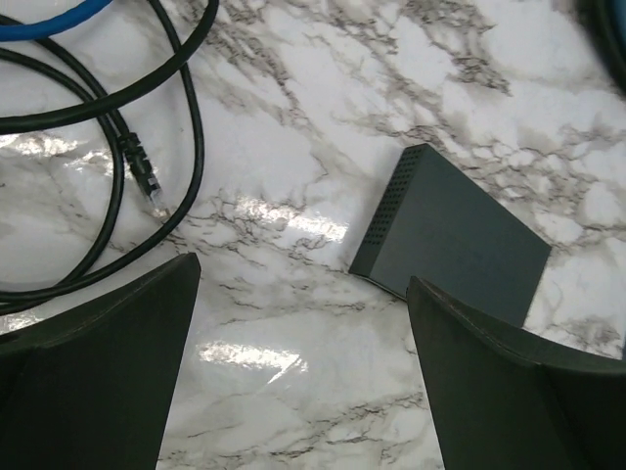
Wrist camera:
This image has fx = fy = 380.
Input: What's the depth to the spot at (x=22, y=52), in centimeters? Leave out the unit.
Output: 17.5
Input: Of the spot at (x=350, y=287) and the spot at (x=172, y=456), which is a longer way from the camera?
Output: spot at (x=350, y=287)
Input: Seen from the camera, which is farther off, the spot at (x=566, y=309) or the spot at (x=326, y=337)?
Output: spot at (x=566, y=309)
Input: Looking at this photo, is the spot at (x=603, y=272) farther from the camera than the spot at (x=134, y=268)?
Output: yes
